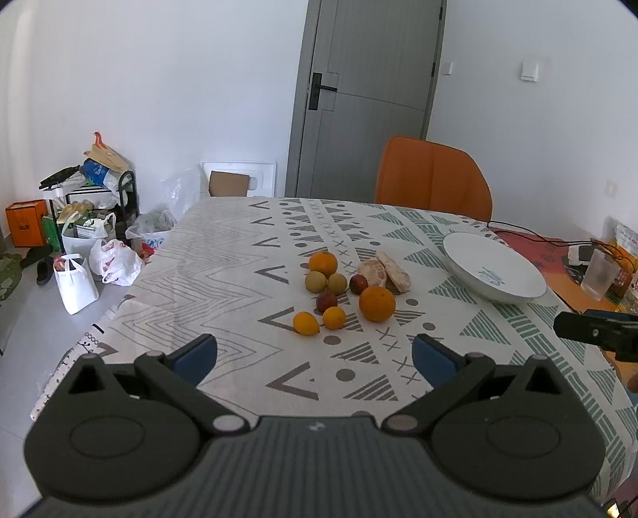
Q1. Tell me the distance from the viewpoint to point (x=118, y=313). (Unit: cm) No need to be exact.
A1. approximately 28 cm

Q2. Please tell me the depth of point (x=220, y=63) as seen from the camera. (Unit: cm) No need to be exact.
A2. approximately 135 cm

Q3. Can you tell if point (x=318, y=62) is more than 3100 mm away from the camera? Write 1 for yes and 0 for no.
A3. 0

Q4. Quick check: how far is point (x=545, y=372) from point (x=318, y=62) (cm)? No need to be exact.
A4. approximately 183 cm

